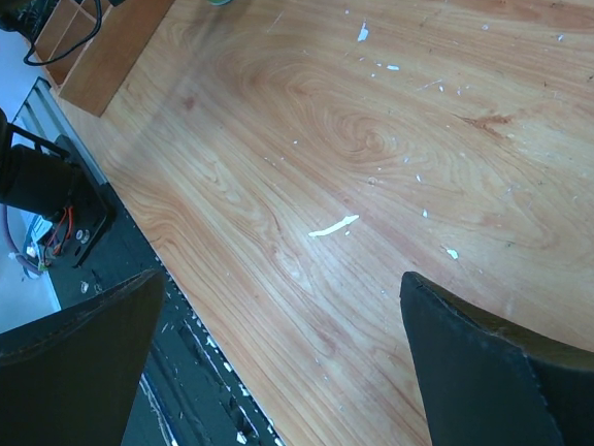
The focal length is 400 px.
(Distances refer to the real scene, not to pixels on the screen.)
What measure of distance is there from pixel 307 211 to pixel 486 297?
116 millimetres

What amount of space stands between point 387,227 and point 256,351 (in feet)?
0.362

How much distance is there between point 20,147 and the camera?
38.8 centimetres

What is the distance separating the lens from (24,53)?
0.610 meters

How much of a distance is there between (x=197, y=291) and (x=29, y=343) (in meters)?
0.211

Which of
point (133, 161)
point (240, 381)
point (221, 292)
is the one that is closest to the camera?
point (240, 381)

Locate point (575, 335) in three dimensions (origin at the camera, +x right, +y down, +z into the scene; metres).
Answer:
(0.113, 0.045, 0.160)

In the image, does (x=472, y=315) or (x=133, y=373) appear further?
(x=133, y=373)

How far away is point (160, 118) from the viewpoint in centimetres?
39.2

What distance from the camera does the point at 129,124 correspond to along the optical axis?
1.390 ft

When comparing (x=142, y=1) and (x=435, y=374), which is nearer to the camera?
(x=435, y=374)

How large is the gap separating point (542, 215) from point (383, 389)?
0.111 meters

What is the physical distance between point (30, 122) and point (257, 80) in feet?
1.519

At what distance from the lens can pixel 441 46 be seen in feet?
0.773

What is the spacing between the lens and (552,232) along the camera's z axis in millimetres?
176

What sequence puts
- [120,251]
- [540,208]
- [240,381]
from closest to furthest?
[540,208], [240,381], [120,251]

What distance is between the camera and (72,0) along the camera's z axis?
1.631 ft

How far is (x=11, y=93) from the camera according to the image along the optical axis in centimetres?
62.8

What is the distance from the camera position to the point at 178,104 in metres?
0.379

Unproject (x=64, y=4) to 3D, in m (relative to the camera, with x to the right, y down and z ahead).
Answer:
(-0.300, -0.282, 0.517)

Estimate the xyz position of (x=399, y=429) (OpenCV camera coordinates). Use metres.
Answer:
(0.049, 0.098, 0.187)

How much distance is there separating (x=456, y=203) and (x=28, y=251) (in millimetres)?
475

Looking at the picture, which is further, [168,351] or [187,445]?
[168,351]
